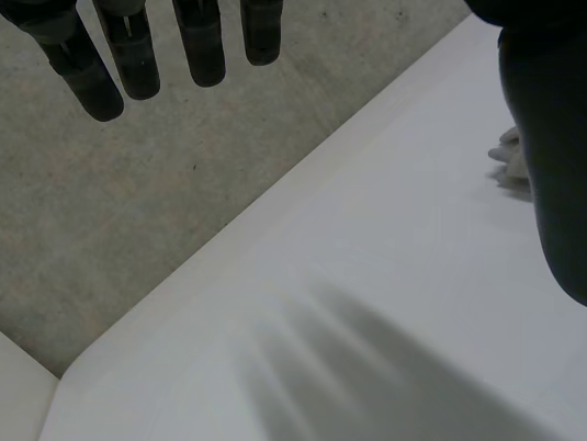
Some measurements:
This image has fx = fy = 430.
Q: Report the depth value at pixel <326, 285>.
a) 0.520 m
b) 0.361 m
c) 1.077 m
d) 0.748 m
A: b) 0.361 m
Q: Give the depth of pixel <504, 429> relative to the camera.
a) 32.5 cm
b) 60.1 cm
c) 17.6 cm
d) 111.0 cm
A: c) 17.6 cm
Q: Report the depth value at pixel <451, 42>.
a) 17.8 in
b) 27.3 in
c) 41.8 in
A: b) 27.3 in
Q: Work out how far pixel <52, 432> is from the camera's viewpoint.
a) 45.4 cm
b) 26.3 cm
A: a) 45.4 cm
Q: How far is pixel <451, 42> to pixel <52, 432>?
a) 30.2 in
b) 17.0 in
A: a) 30.2 in
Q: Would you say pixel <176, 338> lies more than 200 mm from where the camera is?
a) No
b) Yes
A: b) Yes
